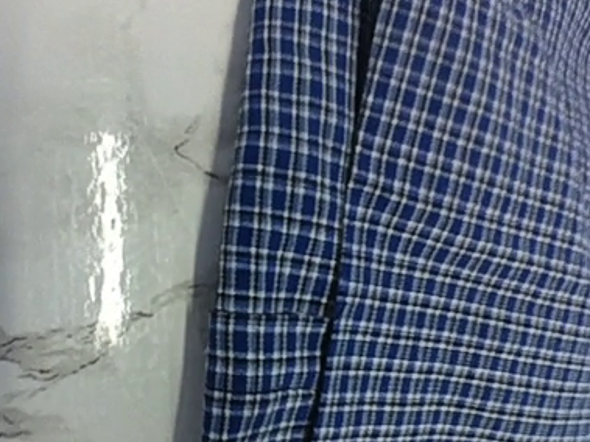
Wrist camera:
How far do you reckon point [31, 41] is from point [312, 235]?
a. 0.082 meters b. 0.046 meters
a. 0.082 meters
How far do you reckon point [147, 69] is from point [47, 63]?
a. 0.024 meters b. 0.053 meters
a. 0.024 meters
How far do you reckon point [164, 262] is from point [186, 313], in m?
0.014 meters
